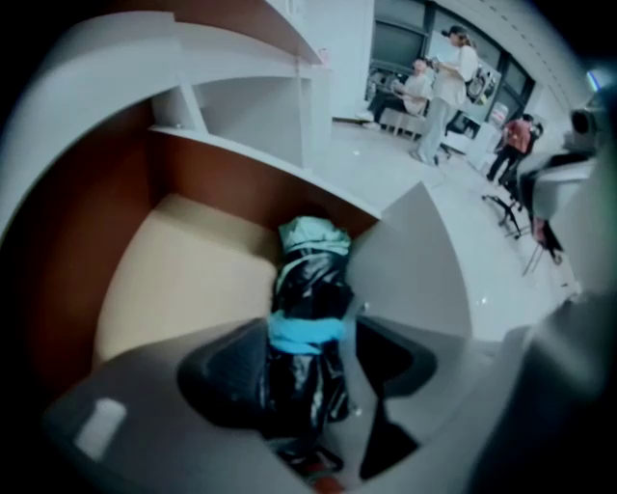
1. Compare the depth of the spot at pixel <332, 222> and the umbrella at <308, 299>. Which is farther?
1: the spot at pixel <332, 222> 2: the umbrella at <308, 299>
1
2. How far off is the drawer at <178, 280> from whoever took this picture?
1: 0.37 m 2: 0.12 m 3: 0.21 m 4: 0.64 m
2
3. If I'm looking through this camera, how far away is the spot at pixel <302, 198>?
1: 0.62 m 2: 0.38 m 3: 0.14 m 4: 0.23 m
3
